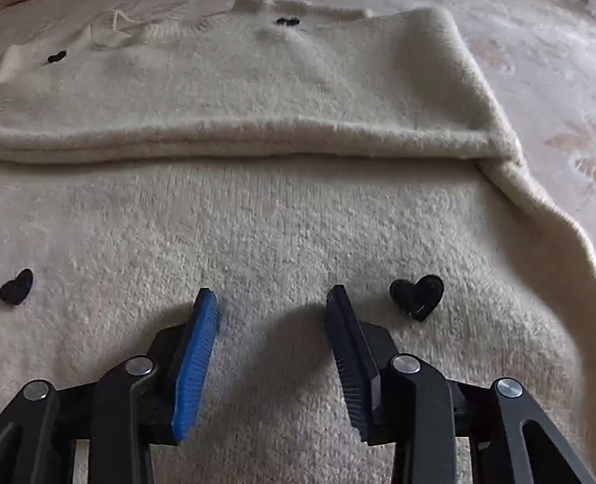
(1) Camera distance of the cream sweater at <211, 95> in mm? No need to be exact.
Solution: 212 mm
(2) Say which is nearer to the lens: pixel <274, 12> or pixel <223, 102>.
Solution: pixel <223, 102>
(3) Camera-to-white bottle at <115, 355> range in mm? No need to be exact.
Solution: I can't tell, because I don't see any white bottle.
